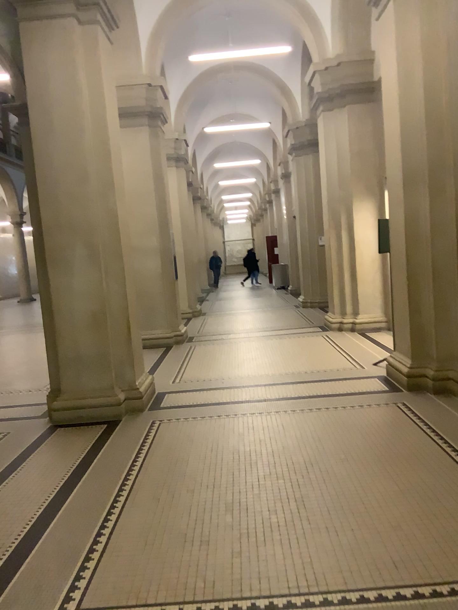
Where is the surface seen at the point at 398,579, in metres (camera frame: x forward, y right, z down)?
(2.31, 0.78, 1.29)

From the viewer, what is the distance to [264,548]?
103 inches

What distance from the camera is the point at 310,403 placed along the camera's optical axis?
4957mm

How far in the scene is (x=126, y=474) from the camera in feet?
12.1

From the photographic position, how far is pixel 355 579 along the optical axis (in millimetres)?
2336

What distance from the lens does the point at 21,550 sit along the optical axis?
109 inches

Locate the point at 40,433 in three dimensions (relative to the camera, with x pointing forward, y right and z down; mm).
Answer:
(4660, -1731, 1251)

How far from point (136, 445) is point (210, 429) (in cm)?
67

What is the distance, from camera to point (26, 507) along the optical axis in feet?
10.8

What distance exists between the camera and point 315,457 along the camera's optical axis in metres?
3.69

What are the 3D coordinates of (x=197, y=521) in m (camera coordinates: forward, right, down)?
(2.93, -0.17, 1.30)

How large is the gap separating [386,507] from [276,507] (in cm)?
64

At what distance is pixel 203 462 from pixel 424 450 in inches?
64.0

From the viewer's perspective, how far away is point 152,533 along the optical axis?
9.32 ft

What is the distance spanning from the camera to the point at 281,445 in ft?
13.0
